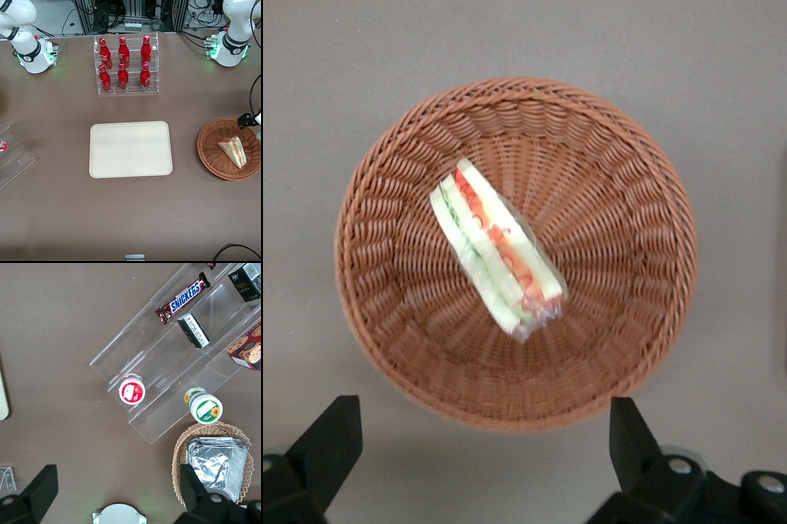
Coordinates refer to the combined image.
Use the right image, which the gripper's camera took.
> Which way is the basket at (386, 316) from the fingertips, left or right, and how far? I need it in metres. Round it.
Left by 0.11 metres.
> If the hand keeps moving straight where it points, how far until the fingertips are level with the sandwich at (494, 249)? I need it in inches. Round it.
6 inches.
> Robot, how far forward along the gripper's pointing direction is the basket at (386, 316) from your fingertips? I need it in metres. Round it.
0.21 metres.
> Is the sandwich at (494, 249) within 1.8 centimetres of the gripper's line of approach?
No.
